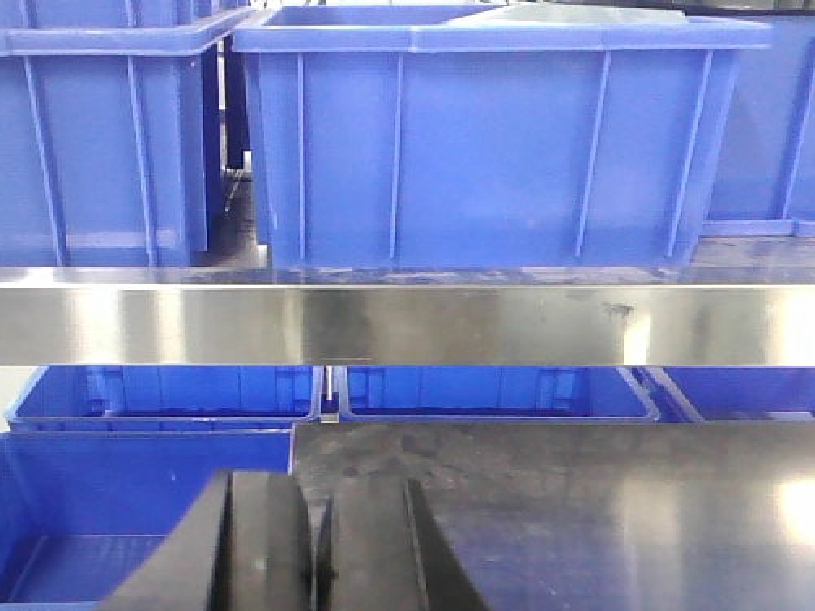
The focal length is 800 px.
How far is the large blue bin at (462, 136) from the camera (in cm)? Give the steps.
Real size ≈ 32.8 cm
Endpoints: (251, 136), (721, 136)
Size in the image = 721 - 251 = 470 px
Depth = focal length × real size / size in the image = 800 × 32.8 / 470 = 55.8 cm
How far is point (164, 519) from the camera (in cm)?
114.6
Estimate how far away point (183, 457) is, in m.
1.102
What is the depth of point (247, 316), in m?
0.546
